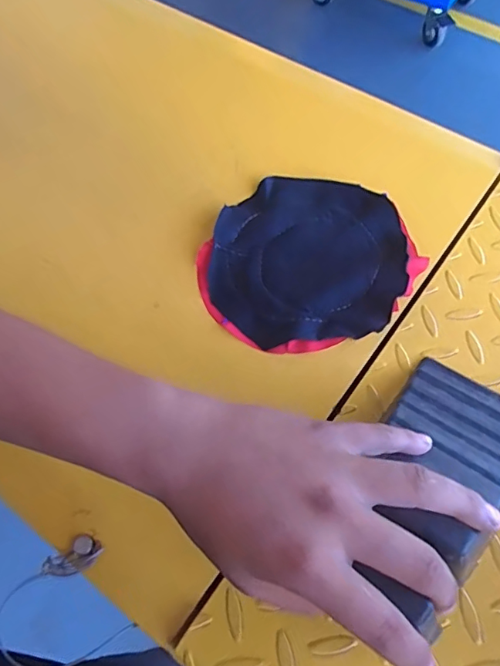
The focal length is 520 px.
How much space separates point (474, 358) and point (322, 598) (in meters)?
0.23

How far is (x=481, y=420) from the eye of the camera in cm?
33.7

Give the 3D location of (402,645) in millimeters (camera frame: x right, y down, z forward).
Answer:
(66, 136, 226)

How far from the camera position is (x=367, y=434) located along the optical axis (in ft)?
0.91

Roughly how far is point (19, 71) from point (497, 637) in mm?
1302

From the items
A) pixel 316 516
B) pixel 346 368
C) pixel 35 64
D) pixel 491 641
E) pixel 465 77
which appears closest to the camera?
pixel 316 516

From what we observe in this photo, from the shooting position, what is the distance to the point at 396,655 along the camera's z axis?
22.5 centimetres

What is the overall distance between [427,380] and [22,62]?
1.11m

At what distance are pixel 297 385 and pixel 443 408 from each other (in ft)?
0.33

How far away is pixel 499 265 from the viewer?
41.8cm

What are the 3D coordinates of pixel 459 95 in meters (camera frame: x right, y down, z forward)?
(0.926, -1.049, 2.293)

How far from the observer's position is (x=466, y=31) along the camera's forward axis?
84.45 inches

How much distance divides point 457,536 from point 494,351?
0.567 feet

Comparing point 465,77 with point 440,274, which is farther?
point 465,77

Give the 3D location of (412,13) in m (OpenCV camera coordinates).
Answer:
(0.696, -1.371, 2.223)

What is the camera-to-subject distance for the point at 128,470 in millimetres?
265

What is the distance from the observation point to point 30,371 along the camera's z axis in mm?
266

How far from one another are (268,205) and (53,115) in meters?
1.01

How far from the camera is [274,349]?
15.30 inches

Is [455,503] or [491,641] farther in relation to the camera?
[491,641]

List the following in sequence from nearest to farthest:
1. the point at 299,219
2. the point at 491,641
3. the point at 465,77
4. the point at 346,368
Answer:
the point at 491,641 < the point at 346,368 < the point at 299,219 < the point at 465,77

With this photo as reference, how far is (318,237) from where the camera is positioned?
16.74 inches

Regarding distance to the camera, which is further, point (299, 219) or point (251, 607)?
point (299, 219)
